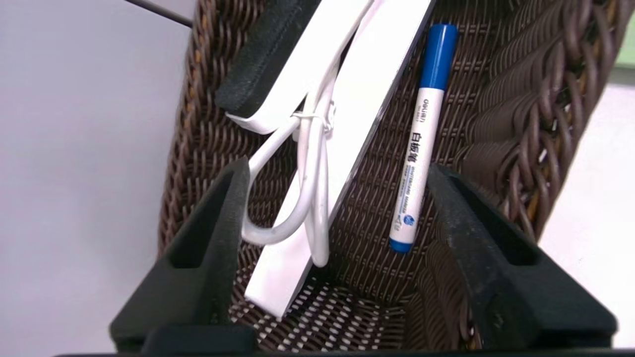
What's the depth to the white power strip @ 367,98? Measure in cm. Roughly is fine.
18 centimeters
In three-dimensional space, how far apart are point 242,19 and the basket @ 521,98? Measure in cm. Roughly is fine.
17 centimeters
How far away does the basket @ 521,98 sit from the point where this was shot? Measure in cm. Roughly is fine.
13 centimeters
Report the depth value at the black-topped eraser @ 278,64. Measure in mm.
172 millimeters
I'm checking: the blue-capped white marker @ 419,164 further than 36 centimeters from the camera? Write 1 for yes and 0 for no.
0
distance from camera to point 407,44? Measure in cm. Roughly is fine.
17 centimeters
